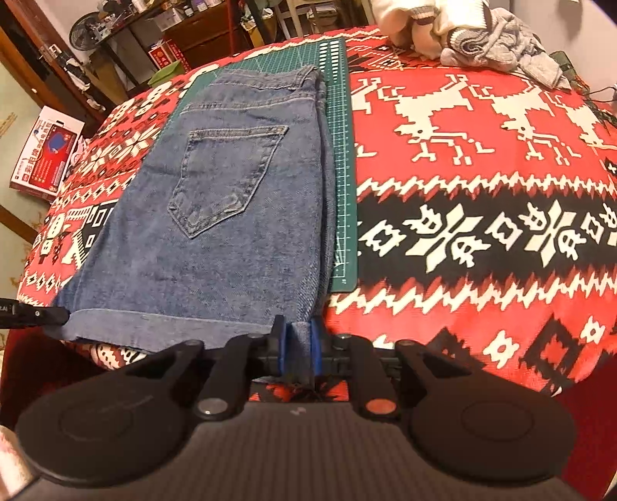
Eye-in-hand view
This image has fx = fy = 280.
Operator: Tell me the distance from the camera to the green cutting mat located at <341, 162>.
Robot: About 24.6 centimetres.
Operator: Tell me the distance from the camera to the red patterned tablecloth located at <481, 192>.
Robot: About 19.0 centimetres.
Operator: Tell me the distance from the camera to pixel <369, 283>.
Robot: About 19.0 centimetres.
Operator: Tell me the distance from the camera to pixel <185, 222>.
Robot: About 25.4 centimetres.
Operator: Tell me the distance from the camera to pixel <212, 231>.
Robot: About 23.7 centimetres.
